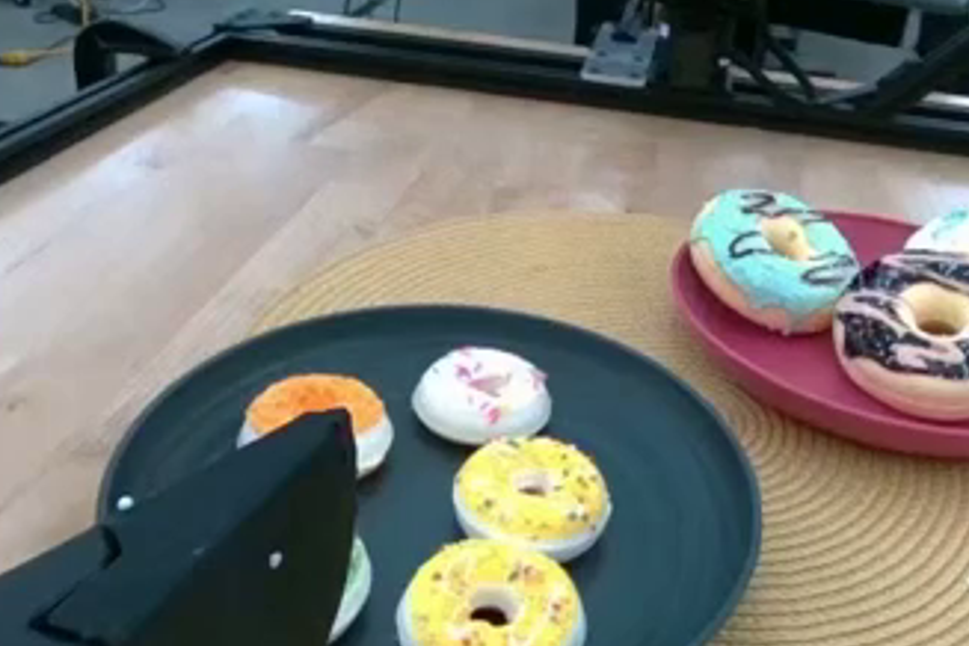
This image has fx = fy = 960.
Question: How far must the arm move sideways so the gripper is aligned with the mint donut @ column 774, row 256, in m?
Answer: 0.076 metres to the right

Question: Tell me how much farther the gripper must advance to line up with the mint donut @ column 774, row 256. In m, please.
Answer: 0.310 metres

